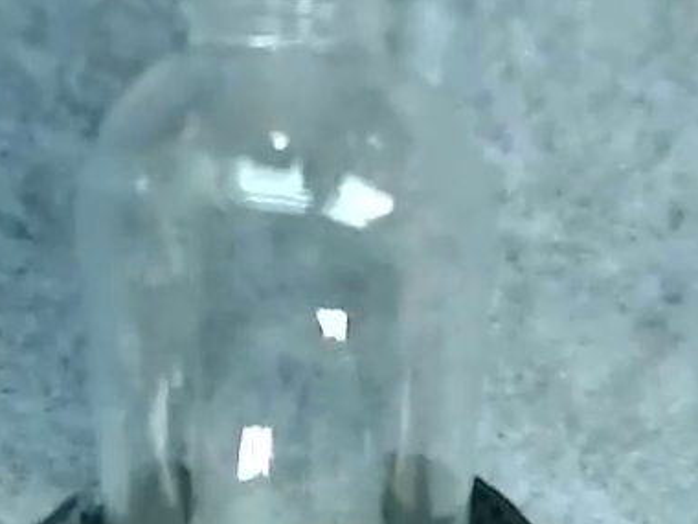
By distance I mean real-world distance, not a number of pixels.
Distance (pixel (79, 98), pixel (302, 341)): 3.9 cm
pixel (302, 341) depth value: 10.3 cm
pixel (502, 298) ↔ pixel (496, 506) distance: 2.7 cm
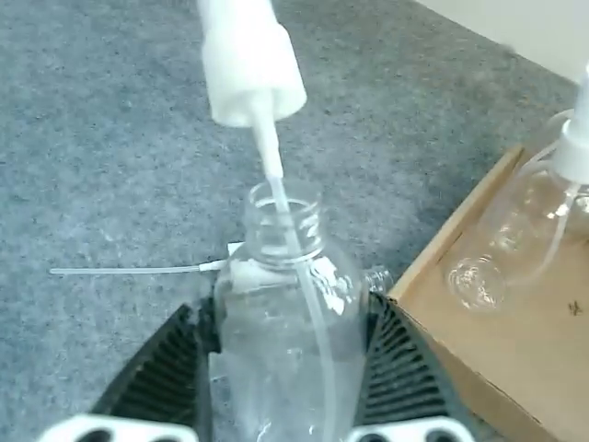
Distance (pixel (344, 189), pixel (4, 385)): 22.2 cm
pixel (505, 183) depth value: 25.4 cm
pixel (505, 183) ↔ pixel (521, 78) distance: 17.6 cm
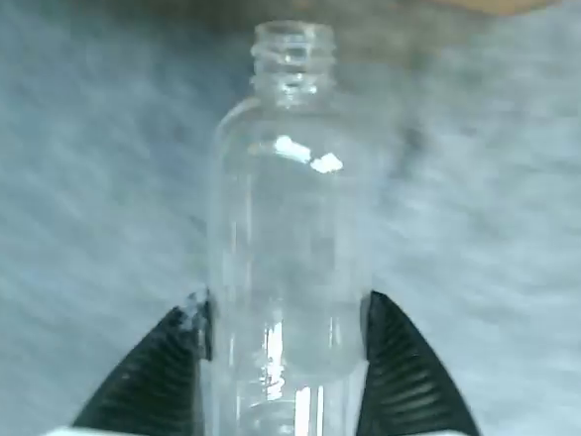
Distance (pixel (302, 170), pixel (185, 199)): 5.9 cm
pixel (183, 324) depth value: 10.6 cm
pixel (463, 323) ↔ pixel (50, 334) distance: 15.7 cm
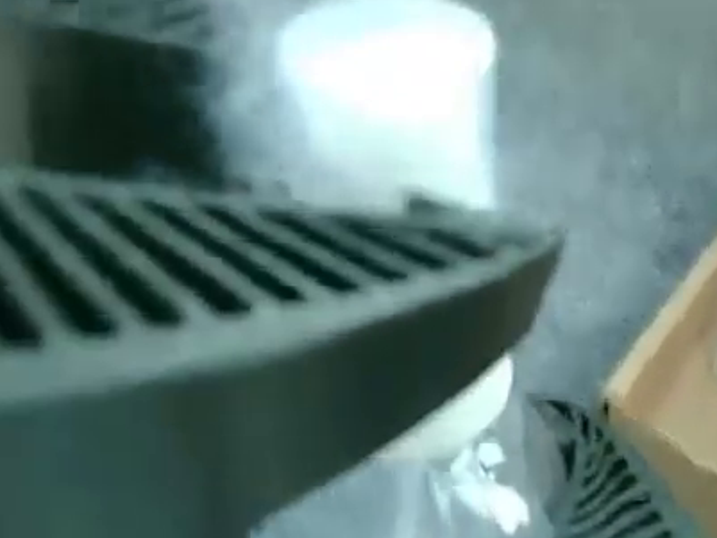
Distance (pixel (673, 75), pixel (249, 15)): 22.6 cm
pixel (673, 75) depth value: 37.4 cm
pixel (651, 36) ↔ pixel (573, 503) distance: 35.8 cm
